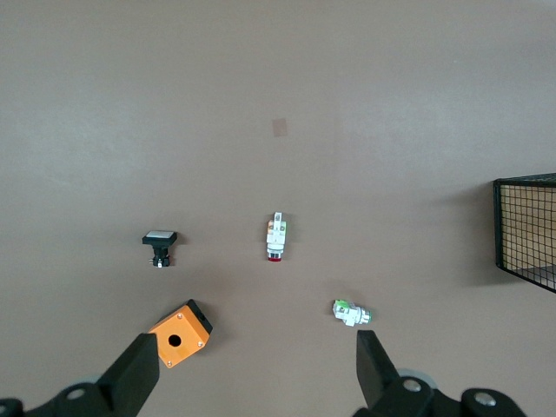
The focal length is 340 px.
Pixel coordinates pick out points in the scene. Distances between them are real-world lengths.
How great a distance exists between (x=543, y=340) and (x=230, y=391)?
1.913 ft

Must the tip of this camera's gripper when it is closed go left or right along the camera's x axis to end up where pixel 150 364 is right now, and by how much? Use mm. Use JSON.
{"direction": "left", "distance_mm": 46}

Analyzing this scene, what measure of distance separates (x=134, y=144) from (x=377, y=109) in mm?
421

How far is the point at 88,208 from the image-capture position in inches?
23.55

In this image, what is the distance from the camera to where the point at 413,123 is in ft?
1.859

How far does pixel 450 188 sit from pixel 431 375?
349mm

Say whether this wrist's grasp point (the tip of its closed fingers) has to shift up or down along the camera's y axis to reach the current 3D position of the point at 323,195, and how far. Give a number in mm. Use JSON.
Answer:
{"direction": "up", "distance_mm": 91}

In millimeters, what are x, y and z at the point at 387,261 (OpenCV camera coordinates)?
(190, 88, 597)

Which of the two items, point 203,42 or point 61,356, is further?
point 61,356

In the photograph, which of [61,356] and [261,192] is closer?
[261,192]

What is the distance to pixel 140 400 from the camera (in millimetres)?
132

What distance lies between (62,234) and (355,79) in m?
0.585

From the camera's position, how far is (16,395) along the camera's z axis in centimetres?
64.5

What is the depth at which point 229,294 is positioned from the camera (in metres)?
0.612

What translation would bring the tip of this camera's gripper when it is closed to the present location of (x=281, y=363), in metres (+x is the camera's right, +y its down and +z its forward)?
(0.011, 0.220, 0.462)

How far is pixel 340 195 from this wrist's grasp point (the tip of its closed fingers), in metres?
0.445

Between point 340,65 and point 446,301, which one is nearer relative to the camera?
point 340,65

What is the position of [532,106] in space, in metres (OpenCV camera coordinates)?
(0.420, -0.177, 0.558)

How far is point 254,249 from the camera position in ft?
1.970

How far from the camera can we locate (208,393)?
0.638 m

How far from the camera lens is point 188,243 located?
60.2 centimetres

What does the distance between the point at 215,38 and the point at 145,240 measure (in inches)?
14.10

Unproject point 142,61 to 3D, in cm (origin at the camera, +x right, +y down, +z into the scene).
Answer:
(-23.4, -25.5, 56.4)

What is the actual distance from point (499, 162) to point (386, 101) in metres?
0.221

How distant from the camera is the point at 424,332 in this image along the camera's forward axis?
611 millimetres
